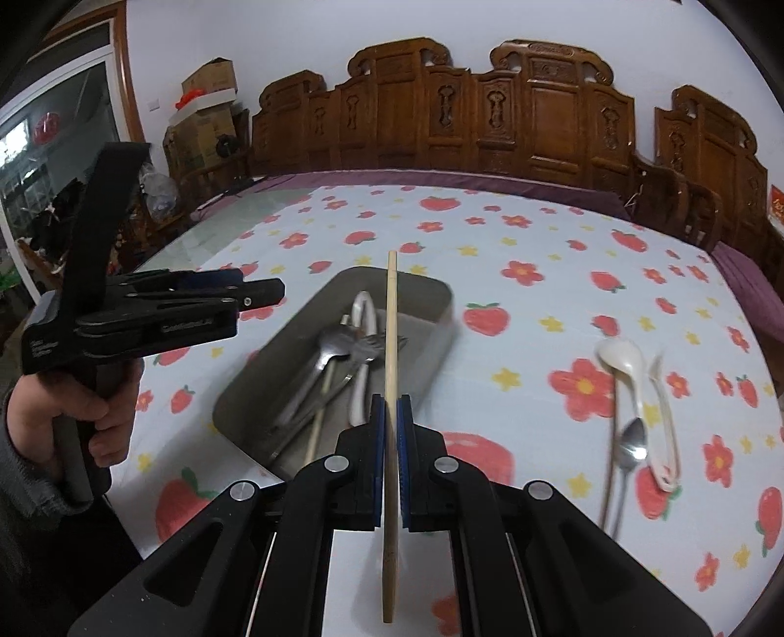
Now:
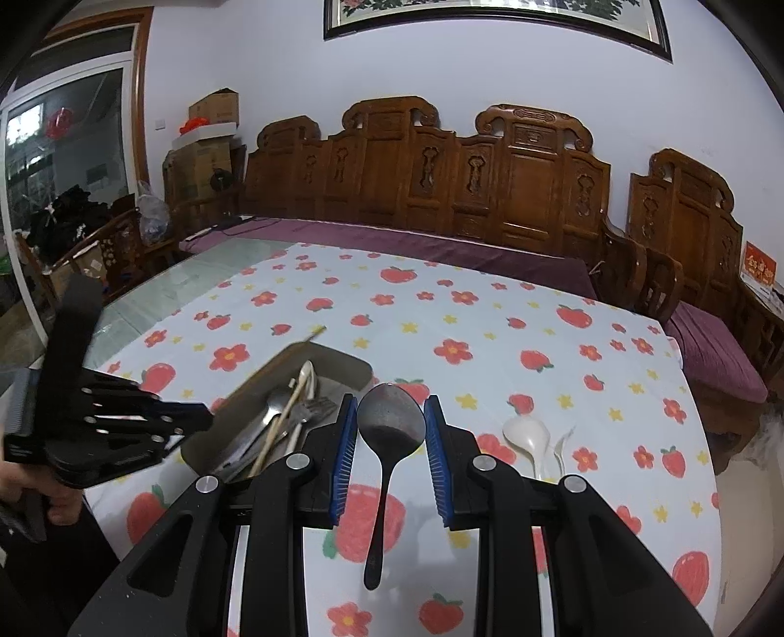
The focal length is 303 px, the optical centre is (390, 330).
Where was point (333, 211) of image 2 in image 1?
[350, 160]
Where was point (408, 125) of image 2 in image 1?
[419, 65]
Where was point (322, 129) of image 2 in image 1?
[327, 81]
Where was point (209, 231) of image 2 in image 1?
[221, 197]
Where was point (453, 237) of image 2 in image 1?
[481, 174]
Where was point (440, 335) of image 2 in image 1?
[503, 257]
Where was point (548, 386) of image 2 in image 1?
[626, 308]
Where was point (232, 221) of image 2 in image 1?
[244, 184]
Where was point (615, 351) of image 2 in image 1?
[675, 276]
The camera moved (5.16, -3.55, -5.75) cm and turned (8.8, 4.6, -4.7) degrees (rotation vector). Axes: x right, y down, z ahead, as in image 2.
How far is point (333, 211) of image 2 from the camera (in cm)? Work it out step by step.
Match in image 1: (350, 160)
Lens distortion: too large to triangulate
Depth ≈ 150.8 cm
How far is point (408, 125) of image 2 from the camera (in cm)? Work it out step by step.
Match in image 1: (419, 65)
Lens distortion: too large to triangulate
Depth ≈ 119.1 cm
